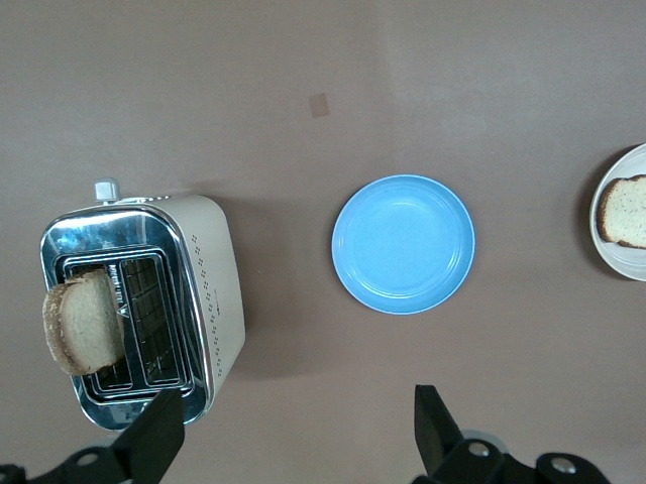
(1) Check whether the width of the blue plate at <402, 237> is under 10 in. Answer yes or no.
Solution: Yes.
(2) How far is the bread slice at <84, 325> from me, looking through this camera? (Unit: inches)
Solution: 14.9 in.
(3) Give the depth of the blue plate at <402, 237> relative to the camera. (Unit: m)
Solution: 0.557 m.
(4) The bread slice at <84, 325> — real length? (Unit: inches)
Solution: 3.8 in.
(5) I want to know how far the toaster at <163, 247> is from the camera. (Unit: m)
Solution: 0.387 m.
